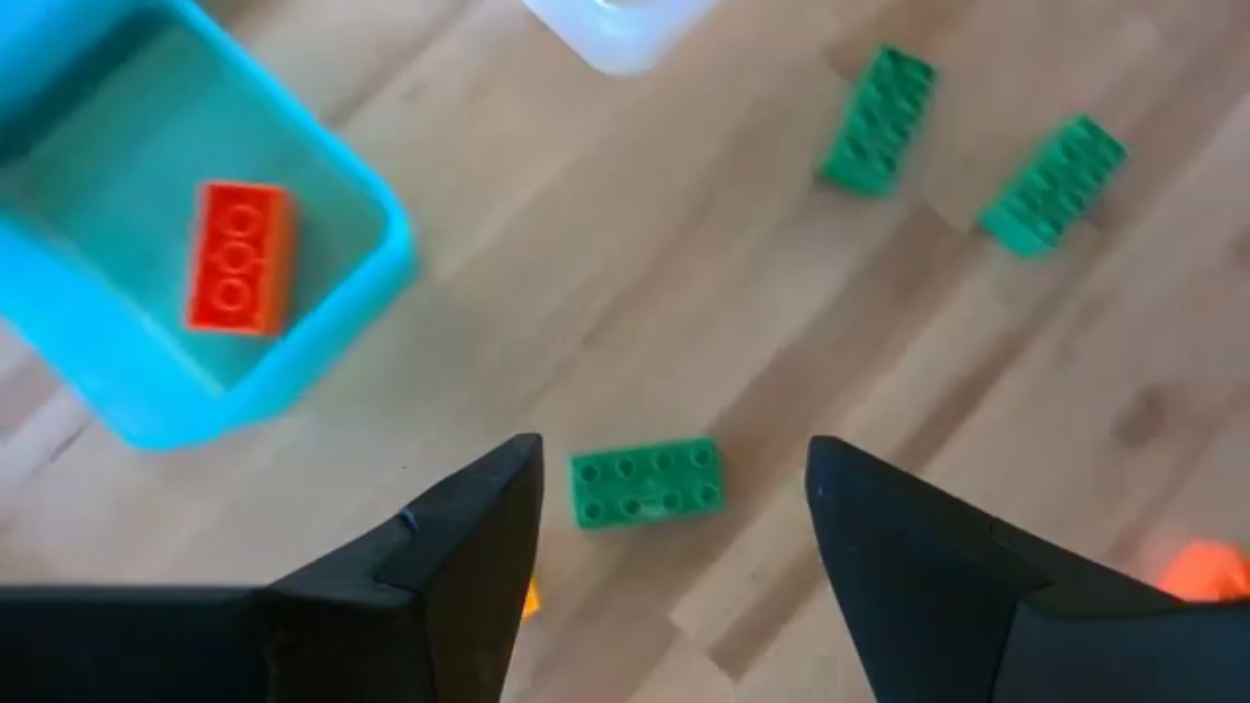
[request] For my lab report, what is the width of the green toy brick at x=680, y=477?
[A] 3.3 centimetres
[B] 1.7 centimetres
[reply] A
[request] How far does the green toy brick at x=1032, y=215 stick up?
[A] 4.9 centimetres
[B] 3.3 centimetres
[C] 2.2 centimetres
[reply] C
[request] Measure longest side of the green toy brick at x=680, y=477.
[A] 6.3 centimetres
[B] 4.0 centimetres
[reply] A
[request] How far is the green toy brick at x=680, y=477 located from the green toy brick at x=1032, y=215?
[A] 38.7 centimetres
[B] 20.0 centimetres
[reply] B
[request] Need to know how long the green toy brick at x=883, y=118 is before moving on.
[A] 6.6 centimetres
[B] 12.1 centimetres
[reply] A
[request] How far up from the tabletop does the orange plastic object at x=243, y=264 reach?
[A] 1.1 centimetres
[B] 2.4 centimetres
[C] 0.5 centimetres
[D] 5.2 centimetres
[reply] B
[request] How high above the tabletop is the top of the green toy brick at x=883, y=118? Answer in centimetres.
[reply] 2.1 centimetres
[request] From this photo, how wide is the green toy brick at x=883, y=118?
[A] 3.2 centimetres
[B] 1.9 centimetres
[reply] A
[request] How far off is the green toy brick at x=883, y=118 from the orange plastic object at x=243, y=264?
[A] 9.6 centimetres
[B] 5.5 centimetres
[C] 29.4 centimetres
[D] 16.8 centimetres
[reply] C
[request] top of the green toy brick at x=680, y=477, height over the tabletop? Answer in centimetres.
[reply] 2.4 centimetres
